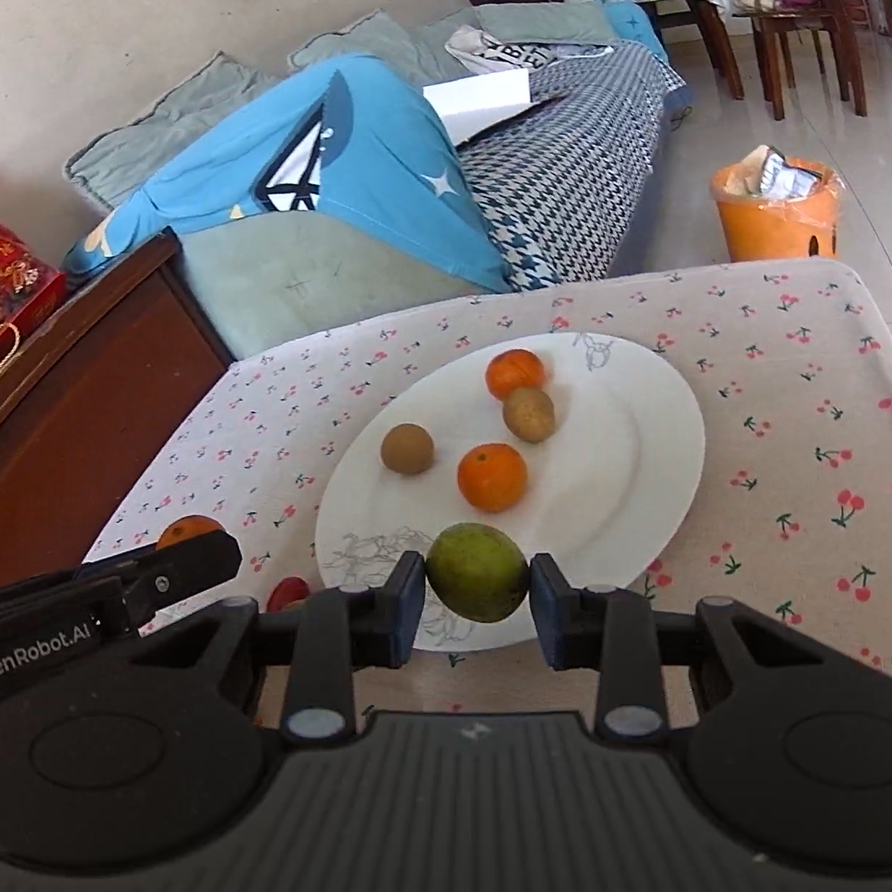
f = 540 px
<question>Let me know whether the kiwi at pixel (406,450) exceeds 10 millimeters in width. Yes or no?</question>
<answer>yes</answer>
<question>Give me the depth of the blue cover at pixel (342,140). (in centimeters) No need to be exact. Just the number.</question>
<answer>34</answer>
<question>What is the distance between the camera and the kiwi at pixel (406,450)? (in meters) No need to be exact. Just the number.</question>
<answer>0.28</answer>
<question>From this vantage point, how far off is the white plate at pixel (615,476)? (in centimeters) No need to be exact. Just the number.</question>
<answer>24</answer>
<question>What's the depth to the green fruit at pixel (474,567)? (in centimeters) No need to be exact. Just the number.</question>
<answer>14</answer>
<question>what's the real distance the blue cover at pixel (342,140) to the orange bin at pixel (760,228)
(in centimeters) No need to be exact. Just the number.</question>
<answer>53</answer>
